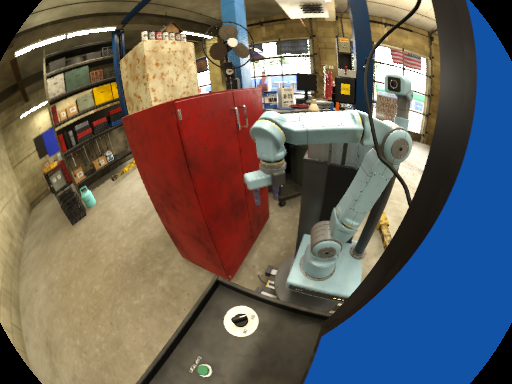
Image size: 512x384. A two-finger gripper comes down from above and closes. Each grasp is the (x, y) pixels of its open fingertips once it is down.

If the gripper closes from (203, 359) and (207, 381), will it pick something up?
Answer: Yes

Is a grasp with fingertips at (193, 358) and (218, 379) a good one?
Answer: Yes

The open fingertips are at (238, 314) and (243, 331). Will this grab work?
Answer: Yes

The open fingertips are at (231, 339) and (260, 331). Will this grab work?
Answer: No

